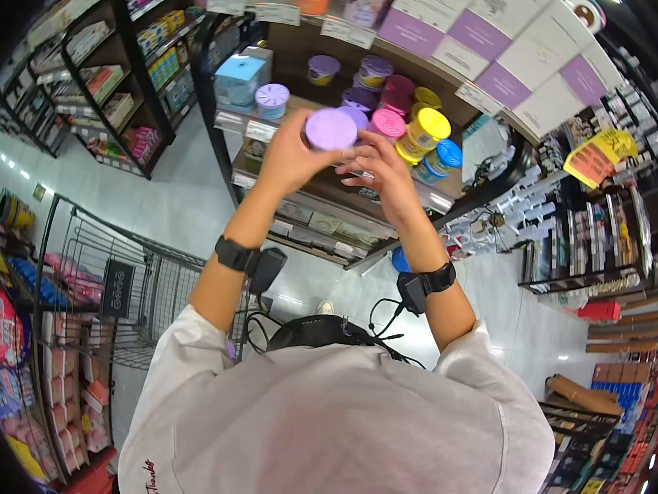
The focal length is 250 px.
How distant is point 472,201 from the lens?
0.515 m

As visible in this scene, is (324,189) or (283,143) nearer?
(283,143)

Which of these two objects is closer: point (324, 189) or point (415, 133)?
point (415, 133)

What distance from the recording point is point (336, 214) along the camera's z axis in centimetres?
88.5

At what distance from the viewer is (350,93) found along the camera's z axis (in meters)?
0.482

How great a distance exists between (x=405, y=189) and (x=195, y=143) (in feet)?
5.785

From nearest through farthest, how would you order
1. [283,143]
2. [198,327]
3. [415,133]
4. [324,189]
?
[198,327]
[283,143]
[415,133]
[324,189]

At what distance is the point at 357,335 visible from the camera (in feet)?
1.573

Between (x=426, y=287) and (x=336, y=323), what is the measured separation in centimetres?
20.6

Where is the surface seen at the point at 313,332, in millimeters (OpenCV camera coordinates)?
(-29, 156, 443)

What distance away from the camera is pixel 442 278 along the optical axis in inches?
13.67

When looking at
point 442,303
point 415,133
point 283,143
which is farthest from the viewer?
point 415,133

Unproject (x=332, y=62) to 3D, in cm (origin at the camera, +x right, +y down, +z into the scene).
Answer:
(0.2, -44.7, 49.4)

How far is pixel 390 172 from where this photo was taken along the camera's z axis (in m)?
0.319

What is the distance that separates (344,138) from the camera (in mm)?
345

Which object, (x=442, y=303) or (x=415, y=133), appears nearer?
(x=442, y=303)

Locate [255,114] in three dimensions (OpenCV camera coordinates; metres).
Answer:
(-0.165, -0.288, 0.483)

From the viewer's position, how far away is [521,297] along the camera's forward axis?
71.19 inches

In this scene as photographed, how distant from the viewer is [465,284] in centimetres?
176.1

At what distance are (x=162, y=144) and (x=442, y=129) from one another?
5.988 feet

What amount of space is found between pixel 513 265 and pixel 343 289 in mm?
1574

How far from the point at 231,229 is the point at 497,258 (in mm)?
2123

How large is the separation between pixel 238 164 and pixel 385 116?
20.28 inches
